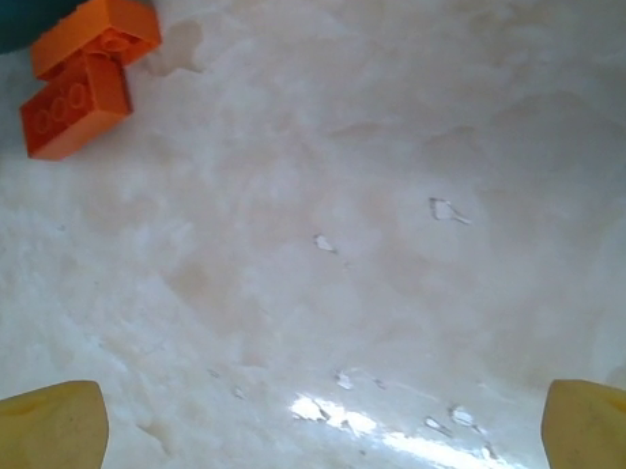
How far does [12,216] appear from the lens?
13.48 inches

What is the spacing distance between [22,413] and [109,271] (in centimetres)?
22.3

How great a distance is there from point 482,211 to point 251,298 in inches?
4.26

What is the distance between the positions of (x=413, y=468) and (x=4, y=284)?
284 millimetres

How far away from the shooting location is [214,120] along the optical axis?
24.9 cm

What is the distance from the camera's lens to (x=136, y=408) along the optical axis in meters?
0.281

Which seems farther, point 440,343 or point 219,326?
point 219,326

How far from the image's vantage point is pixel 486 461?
185 mm

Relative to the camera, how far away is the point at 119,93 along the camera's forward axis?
0.894 feet

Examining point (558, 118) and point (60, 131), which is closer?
point (558, 118)

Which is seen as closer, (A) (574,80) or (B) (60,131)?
(A) (574,80)

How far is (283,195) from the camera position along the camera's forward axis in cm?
22.8

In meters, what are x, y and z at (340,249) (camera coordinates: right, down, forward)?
(0.011, 0.006, 0.214)

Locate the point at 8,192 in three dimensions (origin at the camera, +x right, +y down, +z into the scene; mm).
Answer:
(-196, -27, 345)

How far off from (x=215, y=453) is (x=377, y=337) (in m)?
0.103

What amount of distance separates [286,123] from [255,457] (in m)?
0.146

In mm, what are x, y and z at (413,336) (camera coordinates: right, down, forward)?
(37, 37, 198)

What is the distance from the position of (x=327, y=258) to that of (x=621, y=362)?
0.354 feet

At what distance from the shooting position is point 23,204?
33.6 centimetres

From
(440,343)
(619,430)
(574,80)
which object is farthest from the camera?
(440,343)

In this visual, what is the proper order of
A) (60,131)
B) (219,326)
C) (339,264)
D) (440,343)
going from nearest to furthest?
1. (440,343)
2. (339,264)
3. (219,326)
4. (60,131)

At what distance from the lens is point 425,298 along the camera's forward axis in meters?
0.195

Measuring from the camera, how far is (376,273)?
0.206 meters
